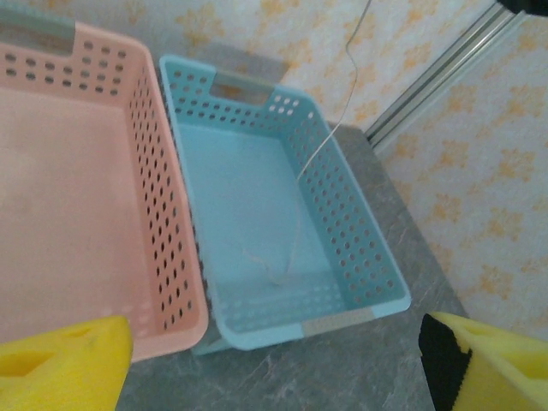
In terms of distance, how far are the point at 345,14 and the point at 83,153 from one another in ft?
1.182

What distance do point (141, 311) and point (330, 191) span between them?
253 millimetres

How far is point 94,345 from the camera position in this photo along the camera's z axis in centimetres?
7.7

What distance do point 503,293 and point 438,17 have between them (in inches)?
17.13

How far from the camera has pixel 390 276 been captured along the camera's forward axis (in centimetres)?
34.5

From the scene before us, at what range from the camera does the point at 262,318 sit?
0.327m

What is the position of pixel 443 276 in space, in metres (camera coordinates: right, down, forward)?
(0.277, 0.111, 0.532)

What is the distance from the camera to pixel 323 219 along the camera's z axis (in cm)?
42.4

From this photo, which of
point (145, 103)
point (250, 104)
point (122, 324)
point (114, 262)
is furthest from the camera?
point (250, 104)

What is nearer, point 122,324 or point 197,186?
point 122,324

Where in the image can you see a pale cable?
[308, 162]

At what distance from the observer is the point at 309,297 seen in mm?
369

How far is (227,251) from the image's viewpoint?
34.9cm

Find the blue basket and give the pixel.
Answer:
(368, 258)

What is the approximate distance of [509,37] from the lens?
0.512 metres

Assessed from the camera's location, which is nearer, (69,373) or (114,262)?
(69,373)

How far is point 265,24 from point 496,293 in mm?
533

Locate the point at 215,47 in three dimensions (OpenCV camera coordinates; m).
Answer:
(-0.067, -0.195, 0.411)

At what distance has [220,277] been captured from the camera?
32.7 centimetres
